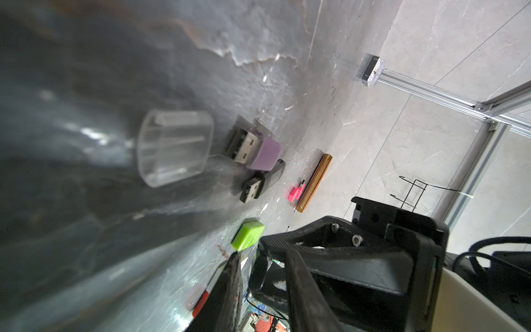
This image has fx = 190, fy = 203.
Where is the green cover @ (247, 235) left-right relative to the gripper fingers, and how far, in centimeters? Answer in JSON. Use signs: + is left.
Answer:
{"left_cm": 1.3}
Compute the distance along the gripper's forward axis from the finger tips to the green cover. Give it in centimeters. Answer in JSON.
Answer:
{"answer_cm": 4.1}
